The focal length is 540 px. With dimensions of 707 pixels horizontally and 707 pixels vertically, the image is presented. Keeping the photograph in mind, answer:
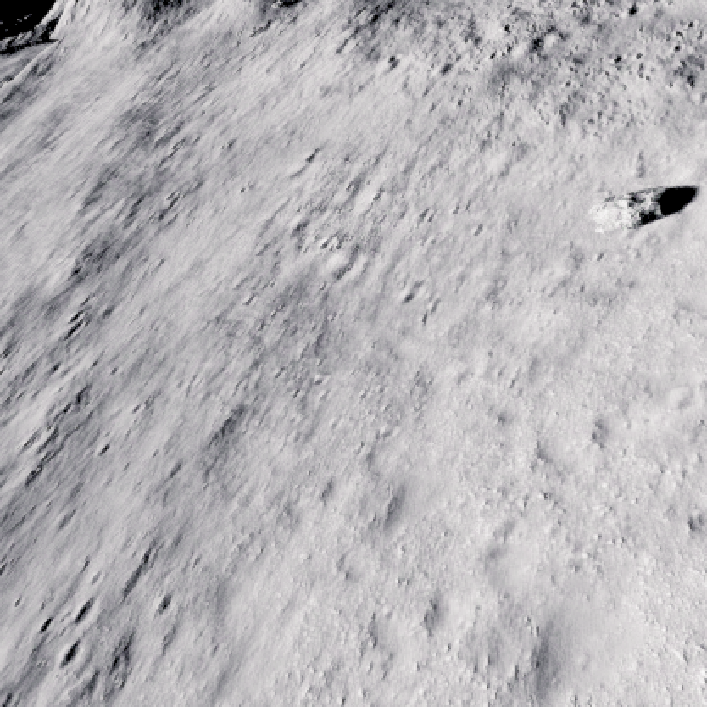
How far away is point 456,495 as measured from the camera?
32.3 ft

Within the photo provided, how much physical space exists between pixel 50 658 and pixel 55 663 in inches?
10.3

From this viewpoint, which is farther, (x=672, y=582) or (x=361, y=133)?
(x=361, y=133)

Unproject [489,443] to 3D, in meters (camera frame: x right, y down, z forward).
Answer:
(2.68, 1.77, 10.29)

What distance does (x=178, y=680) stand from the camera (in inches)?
413

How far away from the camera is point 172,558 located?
13.1 meters

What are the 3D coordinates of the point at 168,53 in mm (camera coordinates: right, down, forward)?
(-17949, -29947, 58363)

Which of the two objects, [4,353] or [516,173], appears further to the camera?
[4,353]

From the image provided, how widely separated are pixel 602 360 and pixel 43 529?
15.4 meters

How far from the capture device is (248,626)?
10.6m

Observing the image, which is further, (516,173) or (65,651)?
(516,173)

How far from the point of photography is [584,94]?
17.8 m

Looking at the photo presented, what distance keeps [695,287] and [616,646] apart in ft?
23.5

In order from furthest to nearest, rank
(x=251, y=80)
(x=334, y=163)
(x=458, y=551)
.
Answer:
(x=251, y=80), (x=334, y=163), (x=458, y=551)

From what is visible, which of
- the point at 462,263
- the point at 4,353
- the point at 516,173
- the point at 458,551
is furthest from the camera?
the point at 4,353

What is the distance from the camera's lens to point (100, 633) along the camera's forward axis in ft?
40.8

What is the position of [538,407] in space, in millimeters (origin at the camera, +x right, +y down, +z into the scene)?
(3643, 1068, 10190)

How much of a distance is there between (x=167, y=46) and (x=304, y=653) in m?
66.9

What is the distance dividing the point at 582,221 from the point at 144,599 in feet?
45.5

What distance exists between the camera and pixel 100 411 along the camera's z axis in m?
19.5

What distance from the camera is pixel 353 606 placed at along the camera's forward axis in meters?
9.46

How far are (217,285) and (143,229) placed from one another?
376 inches

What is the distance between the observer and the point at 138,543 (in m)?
14.0
